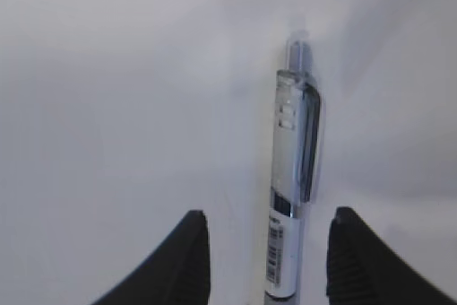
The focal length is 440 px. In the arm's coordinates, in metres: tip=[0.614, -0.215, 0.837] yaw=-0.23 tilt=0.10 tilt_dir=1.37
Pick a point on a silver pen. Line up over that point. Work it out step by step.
Silver pen: at (297, 100)
Where the gripper would land: (264, 159)
Gap right in the image: about 0.011 m
Gap up in the image: about 0.023 m
Image right, in the arm's axes = (cos(yaw), sin(yaw)) = (cos(-0.23), sin(-0.23)) = (0.974, -0.228)
Image up, in the arm's axes = (-sin(yaw), cos(yaw)) = (0.228, 0.974)
Move = gap right * image right + gap up * image up = 0.011 * (0.974, -0.228) + 0.023 * (0.228, 0.974) = (0.016, 0.020) m
New position = tip + move = (0.614, -0.215) + (0.016, 0.020) = (0.630, -0.195) m
Length of the move = sqrt(0.016^2 + 0.020^2) = 0.026 m
Lined up before moving (within 0.02 m)? 0.026 >= 0.02, so no
